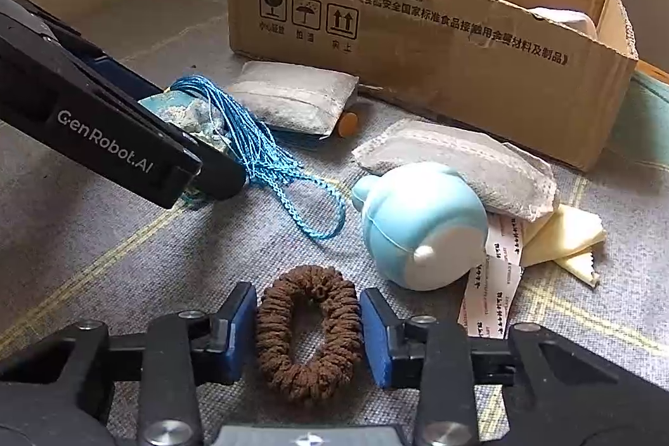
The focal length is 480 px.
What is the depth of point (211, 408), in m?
0.136
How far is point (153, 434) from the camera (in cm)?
5.5
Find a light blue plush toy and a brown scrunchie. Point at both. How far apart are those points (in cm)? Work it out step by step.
Light blue plush toy: pixel (425, 220), depth ≈ 15.5 cm
Brown scrunchie: pixel (316, 380), depth ≈ 12.7 cm
Gap in the image plane ≈ 5.7 cm
Depth gap = 15.5 - 12.7 = 2.8 cm
Distance = √(gap in the image plane² + depth gap²) = √(5.7² + 2.8²) = 6.4 cm
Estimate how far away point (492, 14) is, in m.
0.220
